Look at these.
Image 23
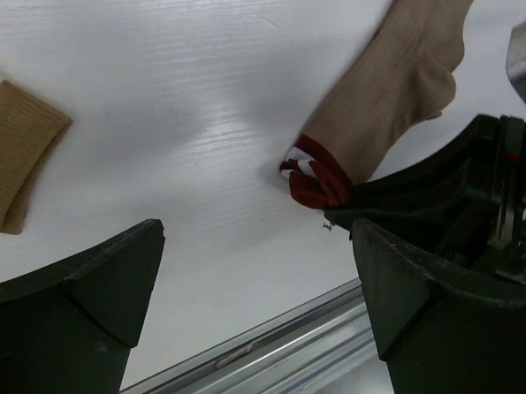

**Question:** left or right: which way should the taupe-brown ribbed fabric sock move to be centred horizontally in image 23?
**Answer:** left

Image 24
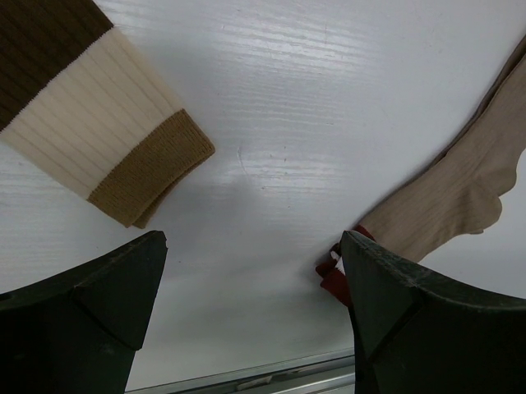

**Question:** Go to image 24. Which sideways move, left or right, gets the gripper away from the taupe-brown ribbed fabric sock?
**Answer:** right

